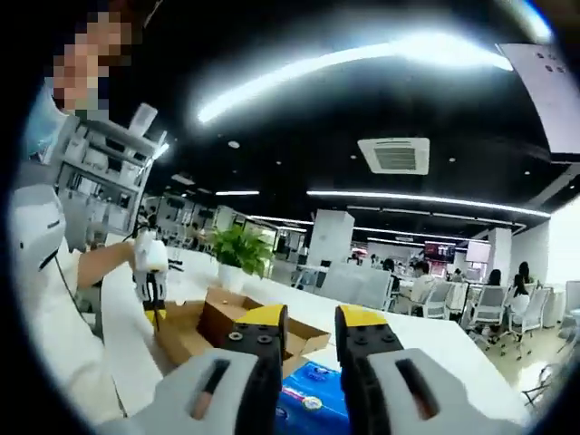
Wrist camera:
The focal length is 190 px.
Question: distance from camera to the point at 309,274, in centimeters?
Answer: 445.4

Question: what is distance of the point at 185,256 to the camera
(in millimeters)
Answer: 1357

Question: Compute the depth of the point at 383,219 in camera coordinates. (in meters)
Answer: 4.946

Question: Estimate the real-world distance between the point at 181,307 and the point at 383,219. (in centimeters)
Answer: 520.8

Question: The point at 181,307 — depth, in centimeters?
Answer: 35.4

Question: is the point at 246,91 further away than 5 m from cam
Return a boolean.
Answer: false

